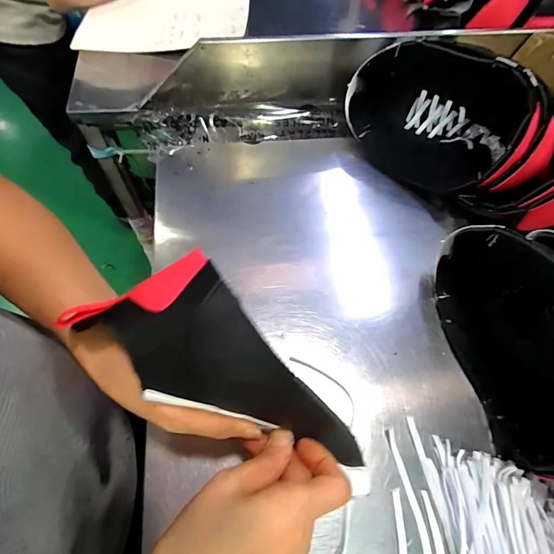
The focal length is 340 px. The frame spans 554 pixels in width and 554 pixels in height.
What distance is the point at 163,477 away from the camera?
29.2 cm

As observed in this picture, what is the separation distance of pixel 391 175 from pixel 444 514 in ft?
1.341

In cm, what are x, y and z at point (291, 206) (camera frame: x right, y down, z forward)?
(1.9, -9.2, 44.9)

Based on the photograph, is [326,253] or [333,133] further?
[333,133]

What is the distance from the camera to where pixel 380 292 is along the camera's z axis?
0.393m

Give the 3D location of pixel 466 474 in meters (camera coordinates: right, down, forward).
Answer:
(0.170, 0.177, 0.290)

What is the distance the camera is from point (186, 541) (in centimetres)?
16.3

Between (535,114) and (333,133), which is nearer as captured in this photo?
(535,114)

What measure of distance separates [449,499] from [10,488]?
1.060ft

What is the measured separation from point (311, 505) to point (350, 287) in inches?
10.02

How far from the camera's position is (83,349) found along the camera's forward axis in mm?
238

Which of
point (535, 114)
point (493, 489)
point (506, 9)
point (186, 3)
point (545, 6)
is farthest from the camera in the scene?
point (186, 3)

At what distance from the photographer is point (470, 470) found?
293 mm

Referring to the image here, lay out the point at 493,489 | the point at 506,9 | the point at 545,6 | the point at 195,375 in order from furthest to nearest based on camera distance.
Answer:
1. the point at 506,9
2. the point at 545,6
3. the point at 493,489
4. the point at 195,375

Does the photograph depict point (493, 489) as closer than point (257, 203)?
Yes

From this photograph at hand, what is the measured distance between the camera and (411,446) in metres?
0.311

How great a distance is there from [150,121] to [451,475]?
58.7 cm

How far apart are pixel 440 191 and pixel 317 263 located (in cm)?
19.8

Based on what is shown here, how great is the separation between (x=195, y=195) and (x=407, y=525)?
436 millimetres

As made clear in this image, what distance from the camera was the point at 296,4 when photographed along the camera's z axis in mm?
915

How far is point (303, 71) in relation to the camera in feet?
1.615

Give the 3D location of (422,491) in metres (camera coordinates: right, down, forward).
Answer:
(0.131, 0.195, 0.292)

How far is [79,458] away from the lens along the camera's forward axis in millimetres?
250
